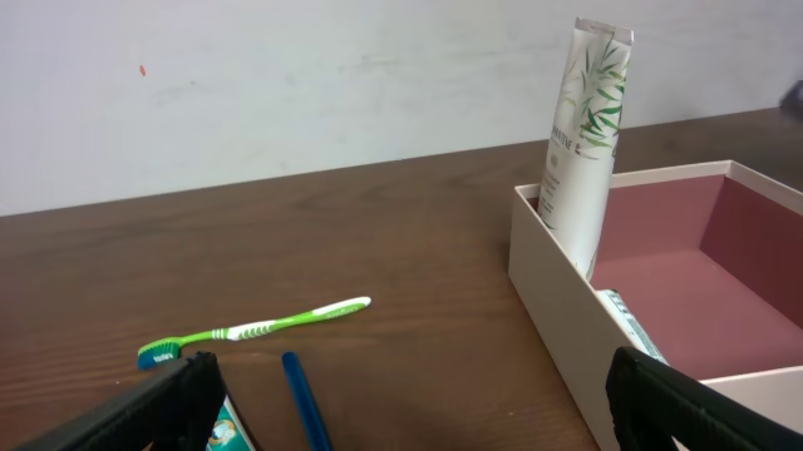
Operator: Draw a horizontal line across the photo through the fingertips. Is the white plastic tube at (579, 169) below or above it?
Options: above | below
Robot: above
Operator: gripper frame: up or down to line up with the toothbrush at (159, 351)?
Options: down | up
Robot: down
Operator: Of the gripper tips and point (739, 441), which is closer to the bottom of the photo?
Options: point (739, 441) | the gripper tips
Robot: point (739, 441)
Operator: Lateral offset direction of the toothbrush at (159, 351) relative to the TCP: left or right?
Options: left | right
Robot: left
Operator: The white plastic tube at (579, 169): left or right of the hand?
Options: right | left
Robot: right
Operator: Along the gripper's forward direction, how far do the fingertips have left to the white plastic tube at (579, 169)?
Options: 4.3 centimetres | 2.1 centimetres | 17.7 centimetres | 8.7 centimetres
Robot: 17.7 centimetres
